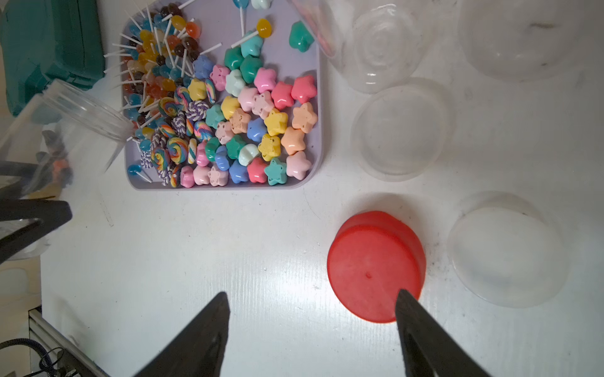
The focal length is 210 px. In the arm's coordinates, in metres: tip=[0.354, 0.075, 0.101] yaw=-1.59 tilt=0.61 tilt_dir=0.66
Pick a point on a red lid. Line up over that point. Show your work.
Red lid: pixel (369, 261)
Where the gripper would land: (343, 259)
Gap right in the image: about 0.018 m
Gap up in the image: about 0.001 m
Image right, in the arm's axes = (cos(yaw), sin(yaw)) = (cos(-1.59), sin(-1.59)) = (-0.019, -1.000)
Image up, in the arm's axes = (-sin(yaw), cos(yaw)) = (1.000, -0.019)
Move = gap right * image right + gap up * image up = 0.018 * (-0.019, -1.000) + 0.001 * (1.000, -0.019) = (0.001, -0.018) m
Target = tip + move = (0.354, 0.075) + (0.001, -0.018) = (0.355, 0.057) m
Distance to move = sqrt(0.001^2 + (-0.018)^2) = 0.018 m
Lined up before the move (within 0.02 m)? 0.018 < 0.02, so yes
